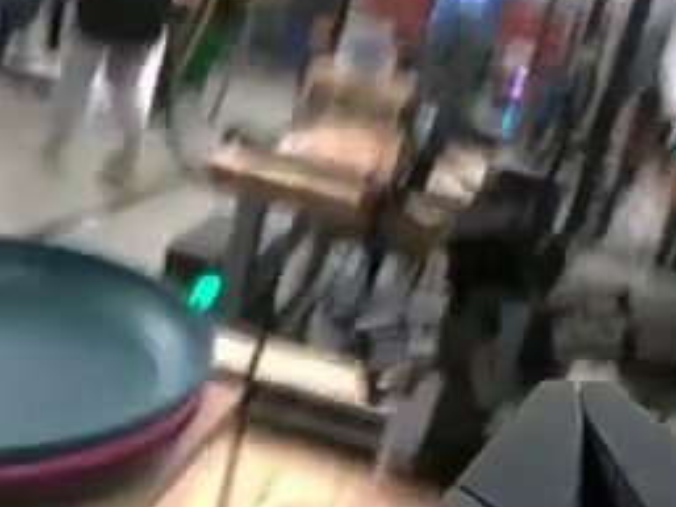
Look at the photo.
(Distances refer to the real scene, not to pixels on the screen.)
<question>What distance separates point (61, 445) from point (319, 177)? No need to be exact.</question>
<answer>1.53 m</answer>
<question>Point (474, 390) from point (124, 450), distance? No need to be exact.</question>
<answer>0.26 m</answer>
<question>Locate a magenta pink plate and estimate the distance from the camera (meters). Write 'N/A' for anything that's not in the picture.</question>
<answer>(56, 461), 0.34 m</answer>
